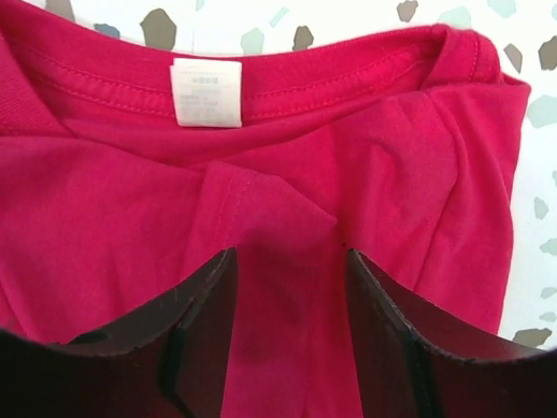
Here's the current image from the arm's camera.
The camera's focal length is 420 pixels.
Is the spot at (532, 313) in excess of 300mm from the lens?
A. Yes
B. No
Answer:
B
Less than 100mm from the camera: is that where the spot at (402, 383) is?
A. No
B. Yes
Answer:
B
what is distance between the spot at (554, 249) and the spot at (402, 383)
A. 168mm
B. 350mm
C. 81mm
Answer:
A
